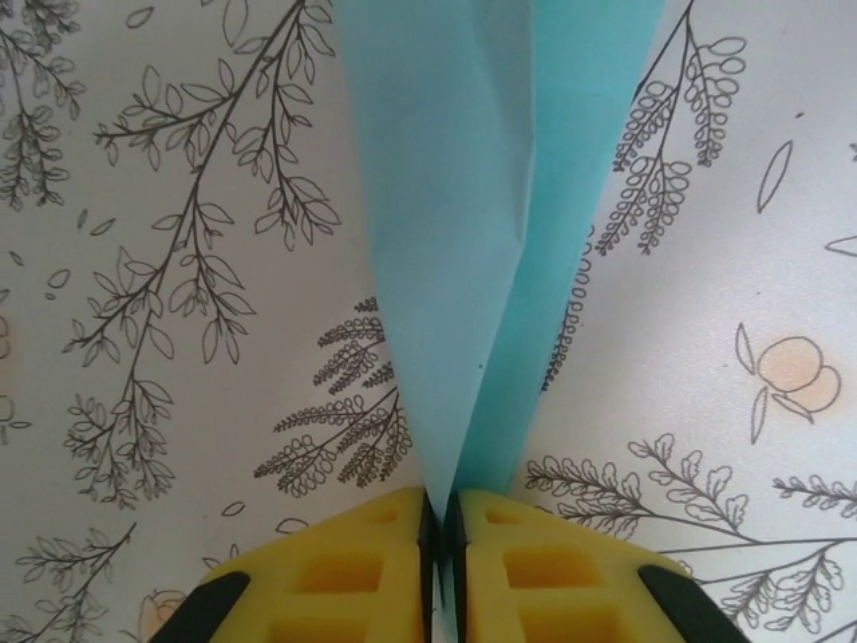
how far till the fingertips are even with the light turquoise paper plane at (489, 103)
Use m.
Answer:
0.020 meters
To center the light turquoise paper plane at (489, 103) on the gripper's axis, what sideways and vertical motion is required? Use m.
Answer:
0.007 meters right, 0.067 meters up
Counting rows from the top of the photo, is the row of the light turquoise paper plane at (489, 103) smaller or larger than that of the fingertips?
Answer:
smaller
